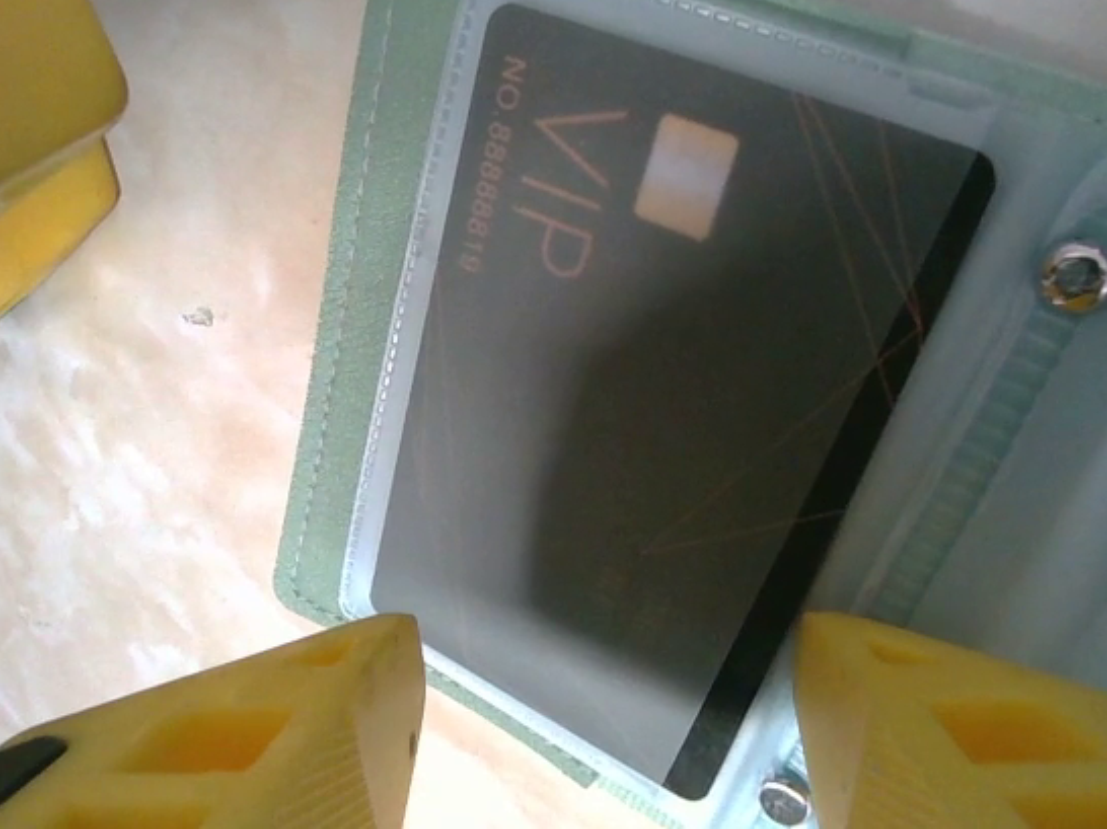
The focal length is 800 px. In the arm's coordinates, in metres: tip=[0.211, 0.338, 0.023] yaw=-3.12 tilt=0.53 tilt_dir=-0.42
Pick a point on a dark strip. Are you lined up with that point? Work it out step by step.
Dark strip: pixel (777, 605)
Going straight down, the gripper lands at: (647, 608)
Offset right in the image ≈ 0.016 m
Offset up in the image ≈ 0.005 m
Image right, in the arm's axes = (cos(yaw), sin(yaw)) = (cos(-3.12), sin(-3.12)) = (-1.000, -0.022)
Image up, in the arm's axes = (-sin(yaw), cos(yaw)) = (0.022, -1.000)
Move = offset right · image right + offset up · image up = 0.016 · (-1.000, -0.022) + 0.005 · (0.022, -1.000) = (-0.016, -0.005) m
New position = tip + move = (0.211, 0.338) + (-0.016, -0.005) = (0.195, 0.333) m
Length of the move = √((-0.016)² + (-0.005)²) = 0.017 m
Lined up (within 0.02 m)? 0.017 < 0.02, so yes
